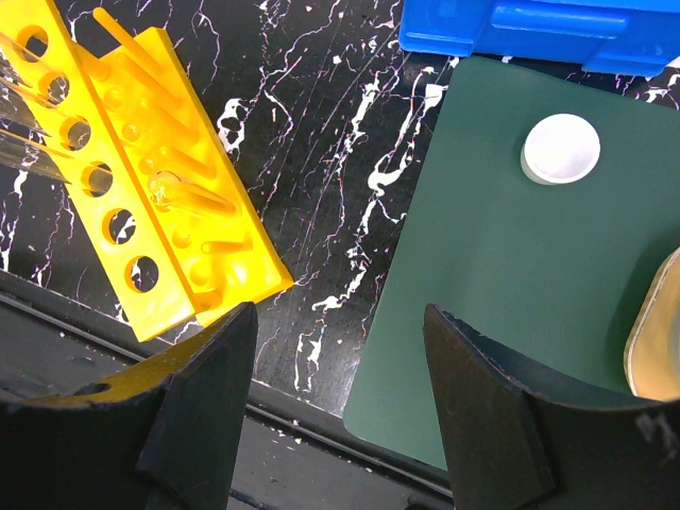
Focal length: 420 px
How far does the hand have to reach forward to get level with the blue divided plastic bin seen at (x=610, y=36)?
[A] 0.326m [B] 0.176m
[B]
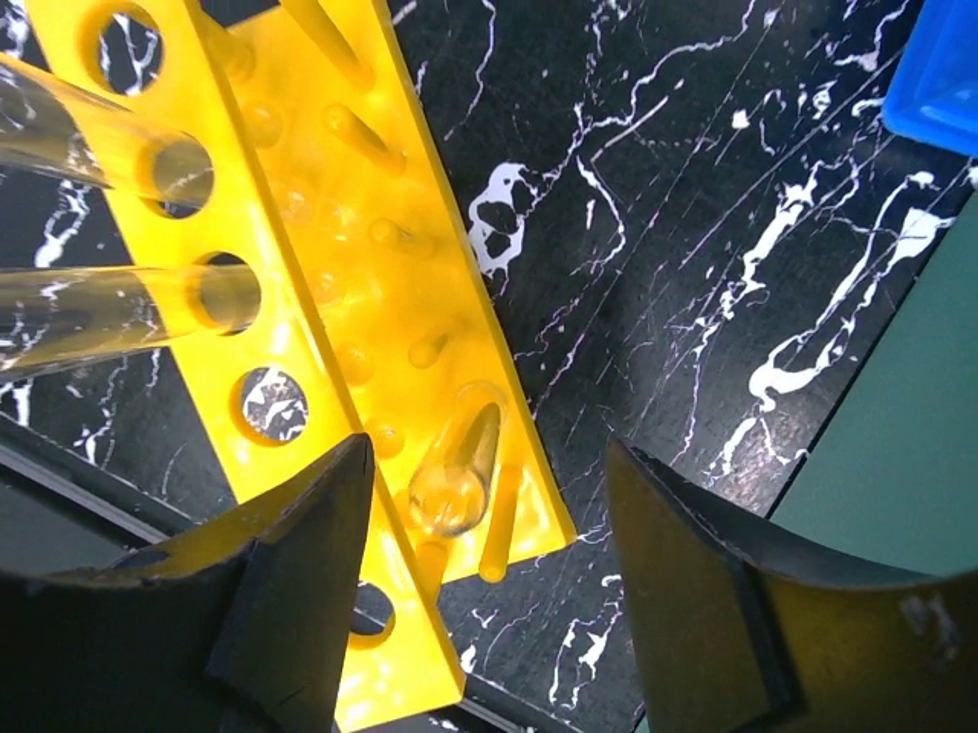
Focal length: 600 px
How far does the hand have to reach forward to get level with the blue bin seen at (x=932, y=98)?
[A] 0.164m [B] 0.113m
[B]
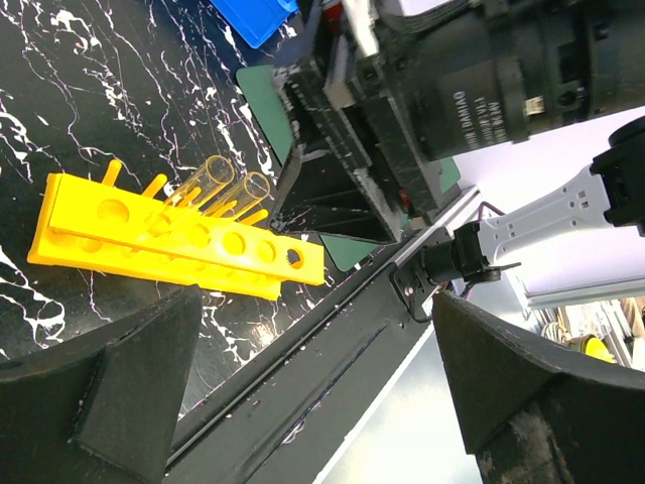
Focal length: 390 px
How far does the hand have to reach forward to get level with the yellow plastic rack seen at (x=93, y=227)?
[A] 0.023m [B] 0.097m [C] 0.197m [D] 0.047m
[B]
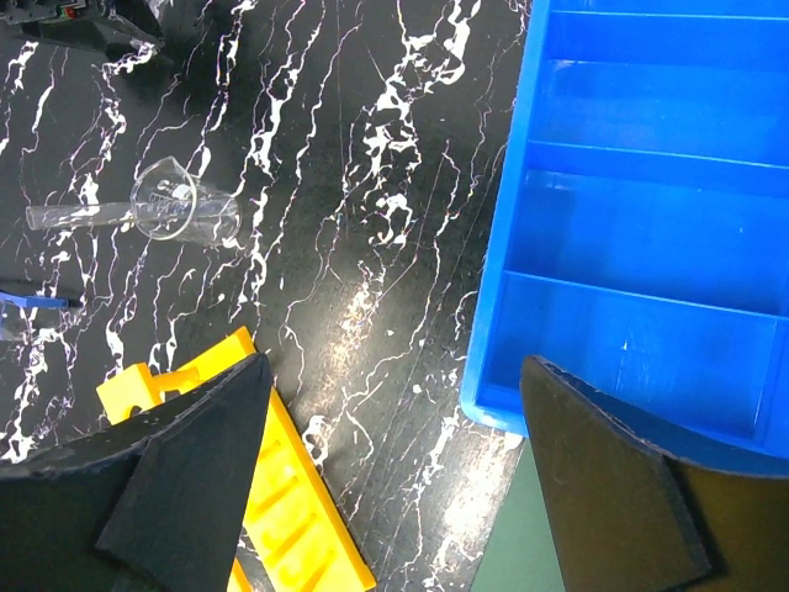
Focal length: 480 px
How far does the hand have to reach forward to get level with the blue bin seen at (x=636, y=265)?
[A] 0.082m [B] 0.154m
[B]
